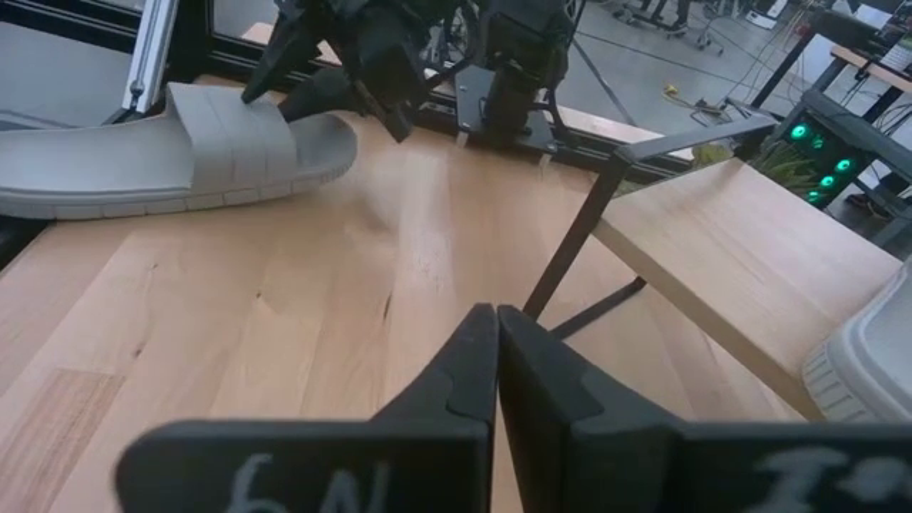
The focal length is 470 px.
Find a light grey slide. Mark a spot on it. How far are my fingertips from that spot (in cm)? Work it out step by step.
Where the fingertips would meet: at (498, 335), depth ≈ 10.9 cm
Light grey slide: at (217, 154), depth ≈ 33.0 cm
Ahead = object depth - fingertip depth = 33.0 - 10.9 = 22.1 cm
Right of the fingertips ≈ -17.9 cm
Down from the fingertips ≈ -9.1 cm
Distance = sqrt(ahead^2 + right^2 + down^2) = sqrt(22.1^2 + (-17.9)^2 + (-9.1)^2) = 29.9 cm
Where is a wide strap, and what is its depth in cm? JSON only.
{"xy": [242, 140], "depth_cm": 33.9}
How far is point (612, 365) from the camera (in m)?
0.36
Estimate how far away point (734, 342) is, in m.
0.20
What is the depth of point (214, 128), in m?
0.33
